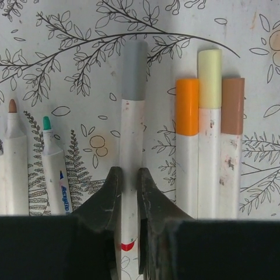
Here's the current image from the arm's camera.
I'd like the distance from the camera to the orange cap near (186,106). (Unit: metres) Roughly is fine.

around 0.14 m

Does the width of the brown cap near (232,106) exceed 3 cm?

no

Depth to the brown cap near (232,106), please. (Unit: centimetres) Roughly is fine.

around 14 cm

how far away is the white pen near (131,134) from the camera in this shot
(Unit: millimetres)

around 138 mm

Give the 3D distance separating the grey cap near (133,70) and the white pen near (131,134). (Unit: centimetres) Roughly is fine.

around 3 cm

